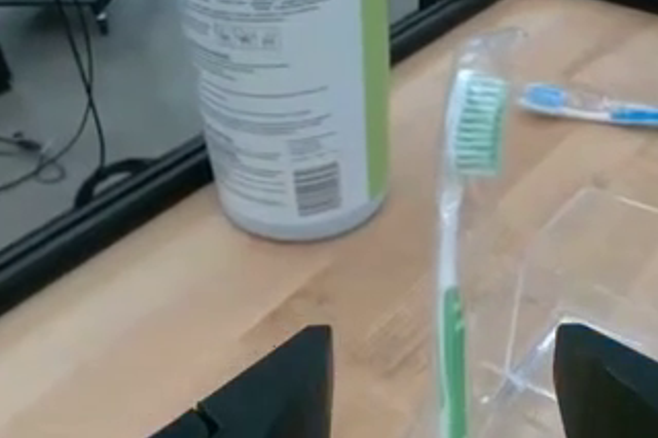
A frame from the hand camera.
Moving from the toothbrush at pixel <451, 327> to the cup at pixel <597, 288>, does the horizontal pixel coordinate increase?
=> Yes.
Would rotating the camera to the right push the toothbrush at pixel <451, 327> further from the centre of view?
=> No.
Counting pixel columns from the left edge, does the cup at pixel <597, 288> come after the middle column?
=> Yes.
